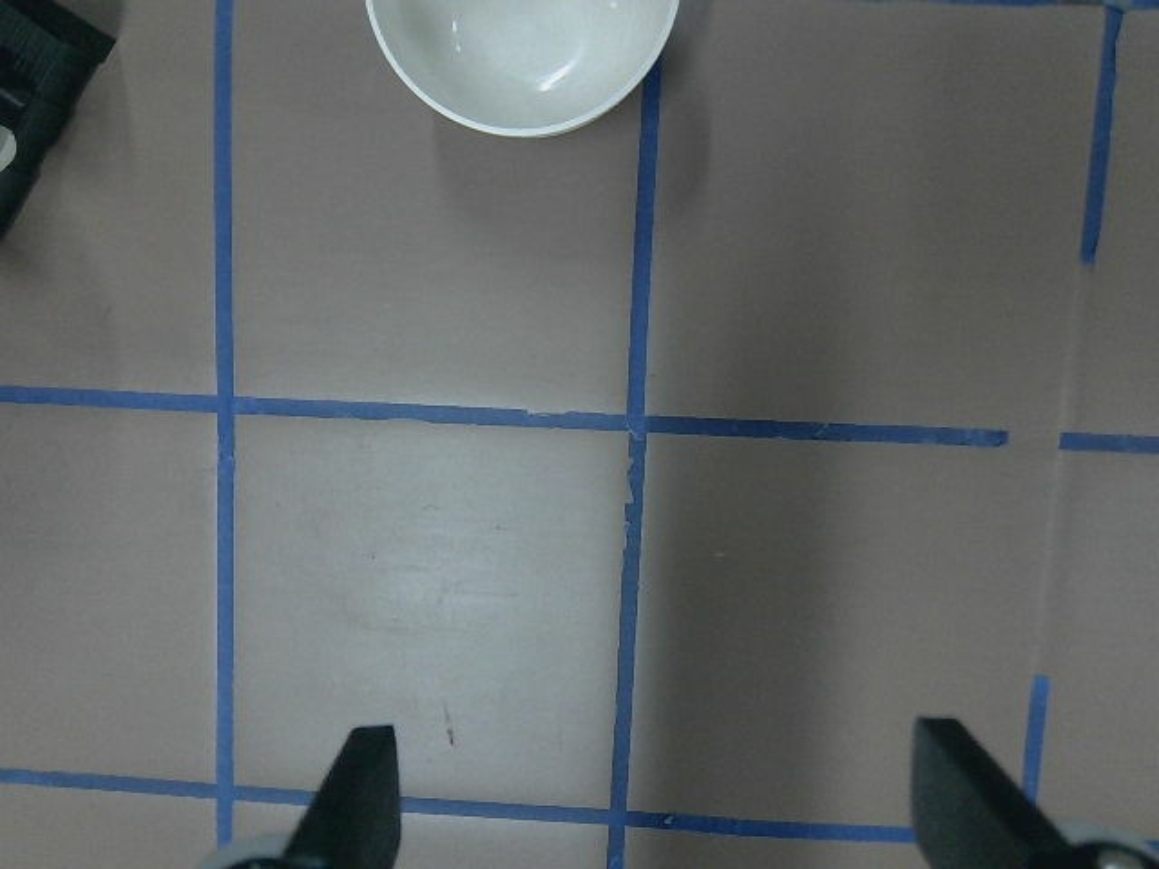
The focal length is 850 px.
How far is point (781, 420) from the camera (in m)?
0.479
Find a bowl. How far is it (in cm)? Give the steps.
Position in the image: (524, 53)
Edge pixels: (393, 68), (651, 68)
Span in pixels = 651 - 393 = 258 px
Actual span: about 12.9 cm
Depth = focal length * actual span / span in pixels = 850 * 12.9 / 258 = 42.5 cm
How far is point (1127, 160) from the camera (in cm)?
45.0
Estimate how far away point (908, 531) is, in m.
0.484
